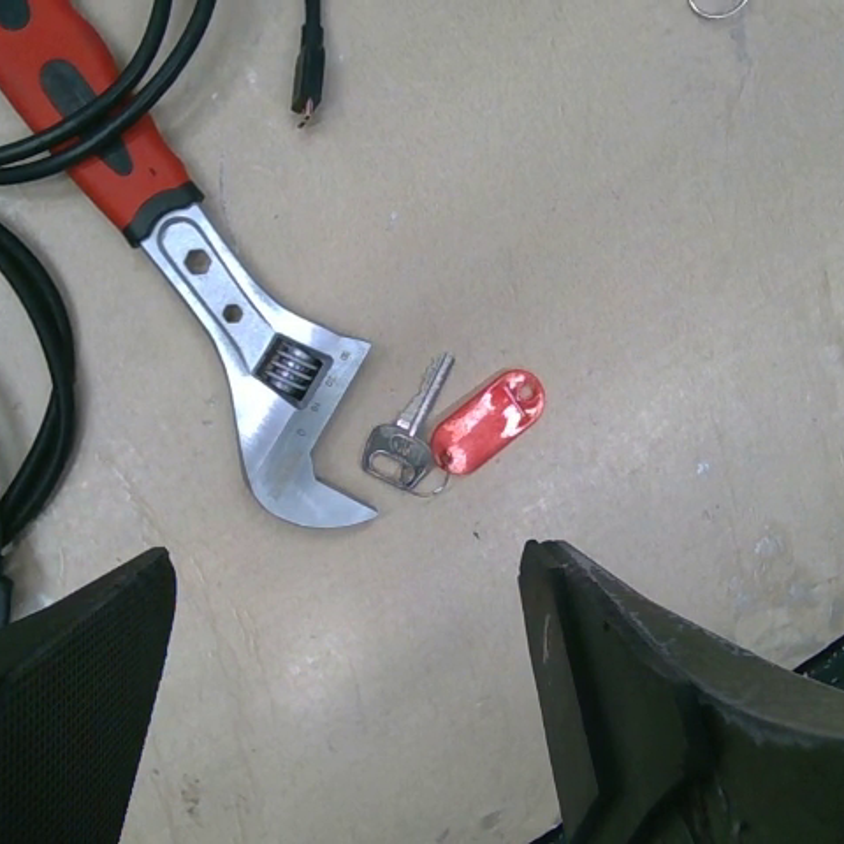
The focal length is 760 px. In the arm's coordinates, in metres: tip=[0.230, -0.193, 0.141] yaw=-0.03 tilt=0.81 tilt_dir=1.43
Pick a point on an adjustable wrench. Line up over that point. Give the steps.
Adjustable wrench: at (292, 361)
Going straight down, the gripper lands at: (334, 484)
Gap right in the picture ≈ -0.015 m
Gap up in the picture ≈ 0.043 m
Picture right, in the arm's axes = (cos(yaw), sin(yaw)) = (cos(-0.03), sin(-0.03)) = (1.000, -0.030)
Picture up, in the arm's axes = (-sin(yaw), cos(yaw)) = (0.030, 1.000)
Move = gap right × picture right + gap up × picture up = -0.015 × (1.000, -0.030) + 0.043 × (0.030, 1.000) = (-0.014, 0.043) m
Goal = tip + move = (0.230, -0.193) + (-0.014, 0.043) = (0.216, -0.150) m
Length of the move = √((-0.014)² + 0.043²) = 0.045 m
Lined up to begin with (within 0.02 m)? 0.045 ≥ 0.02, so no
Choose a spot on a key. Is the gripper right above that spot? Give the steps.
Key: at (396, 452)
Going straight down, the gripper lands at: (334, 484)
Gap right in the picture ≈ 0.023 m
Gap up in the picture ≈ 0.011 m
Picture right, in the arm's axes = (cos(yaw), sin(yaw)) = (cos(-0.03), sin(-0.03)) = (1.000, -0.030)
Picture up, in the arm's axes = (-sin(yaw), cos(yaw)) = (0.030, 1.000)
Move = gap right × picture right + gap up × picture up = 0.023 × (1.000, -0.030) + 0.011 × (0.030, 1.000) = (0.023, 0.010) m
Goal = tip + move = (0.230, -0.193) + (0.023, 0.010) = (0.253, -0.183) m
Length of the move = √(0.023² + 0.010²) = 0.025 m
Lined up (within 0.02 m)? 0.025 ≥ 0.02, so no
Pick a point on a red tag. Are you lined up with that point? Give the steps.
Red tag: at (500, 412)
Going straight down, the gripper lands at: (334, 484)
Gap right in the picture ≈ 0.061 m
Gap up in the picture ≈ 0.026 m
Picture right, in the arm's axes = (cos(yaw), sin(yaw)) = (cos(-0.03), sin(-0.03)) = (1.000, -0.030)
Picture up, in the arm's axes = (-sin(yaw), cos(yaw)) = (0.030, 1.000)
Move = gap right × picture right + gap up × picture up = 0.061 × (1.000, -0.030) + 0.026 × (0.030, 1.000) = (0.062, 0.024) m
Goal = tip + move = (0.230, -0.193) + (0.062, 0.024) = (0.292, -0.169) m
Length of the move = √(0.062² + 0.024²) = 0.066 m
Lined up (within 0.02 m)? 0.066 ≥ 0.02, so no
